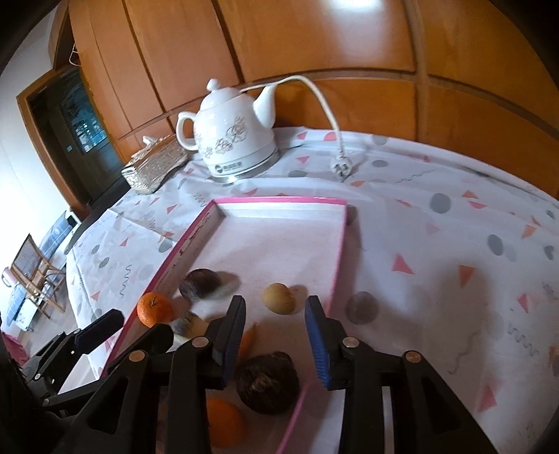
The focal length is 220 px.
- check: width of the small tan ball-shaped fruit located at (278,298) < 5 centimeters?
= yes
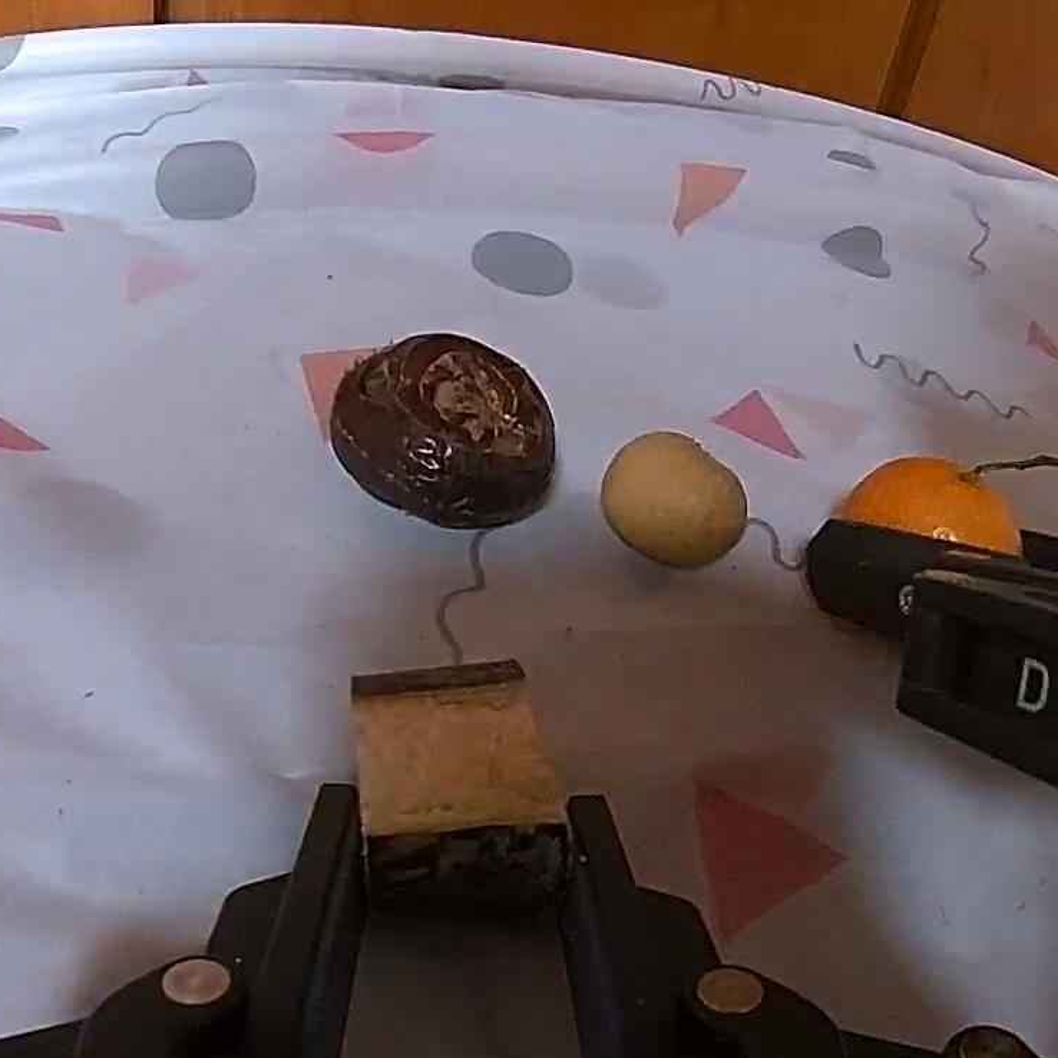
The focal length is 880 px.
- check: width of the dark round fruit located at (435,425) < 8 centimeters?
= yes
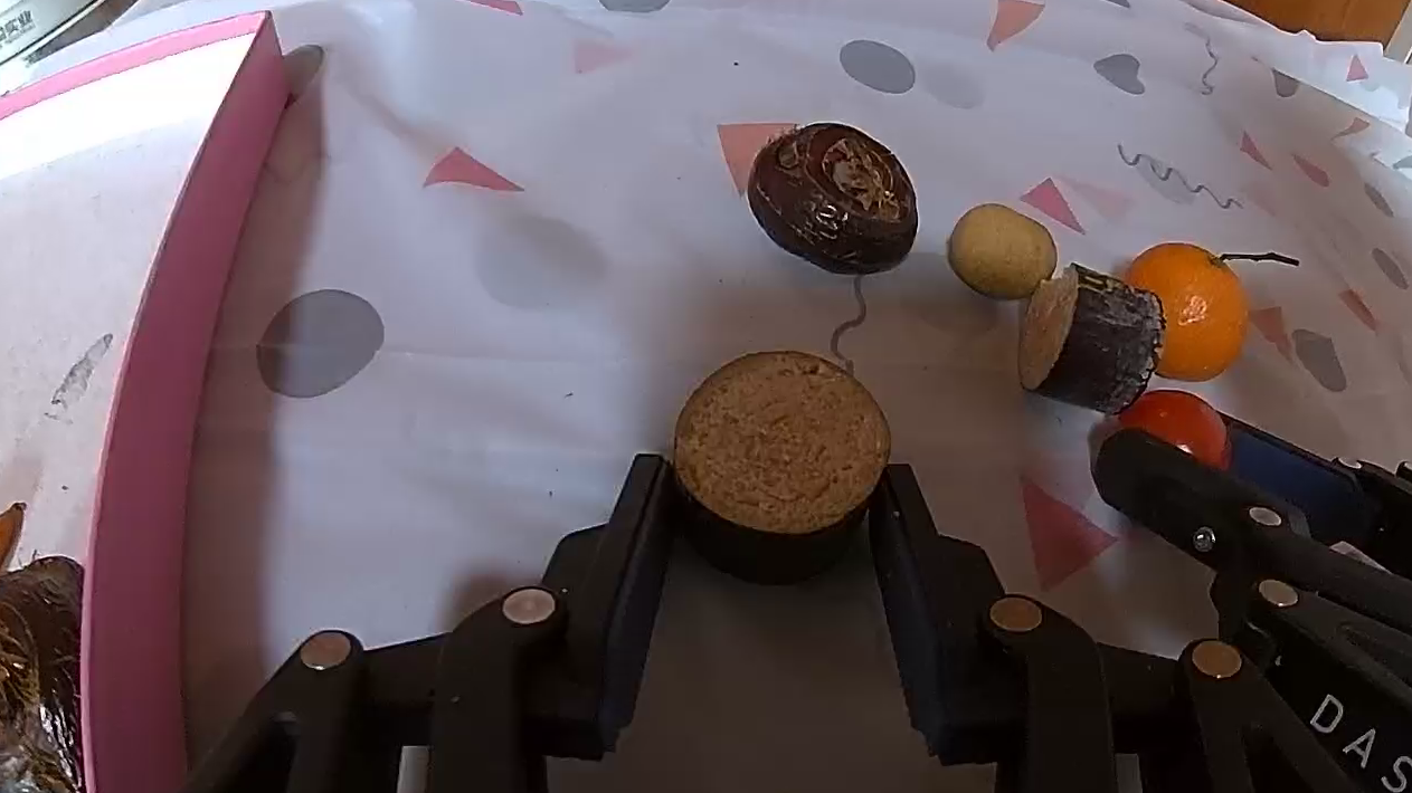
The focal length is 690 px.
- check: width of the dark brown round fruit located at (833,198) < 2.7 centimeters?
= no
